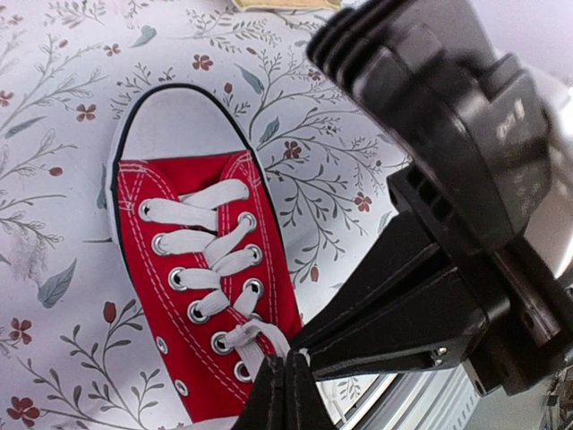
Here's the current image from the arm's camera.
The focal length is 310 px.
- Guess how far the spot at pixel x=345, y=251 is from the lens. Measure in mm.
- 224mm
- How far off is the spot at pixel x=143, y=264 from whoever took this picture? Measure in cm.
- 11.6cm
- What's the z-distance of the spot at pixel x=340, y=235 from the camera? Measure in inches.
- 8.9in
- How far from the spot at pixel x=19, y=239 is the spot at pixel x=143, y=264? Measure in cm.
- 8.5cm
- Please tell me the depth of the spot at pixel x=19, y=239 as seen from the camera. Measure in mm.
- 121mm
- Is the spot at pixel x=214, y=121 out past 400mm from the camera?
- no
